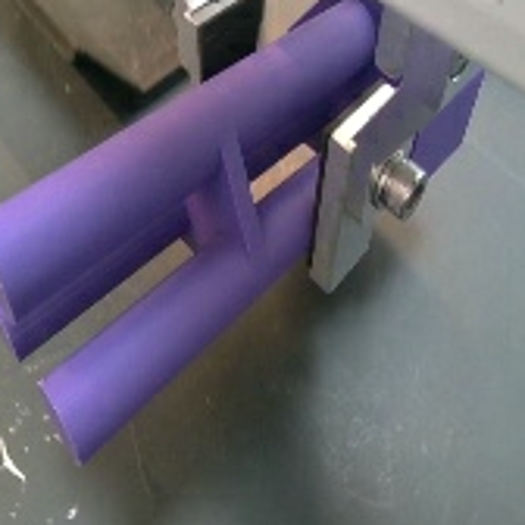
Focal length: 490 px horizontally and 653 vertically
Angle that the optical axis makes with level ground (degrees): 53
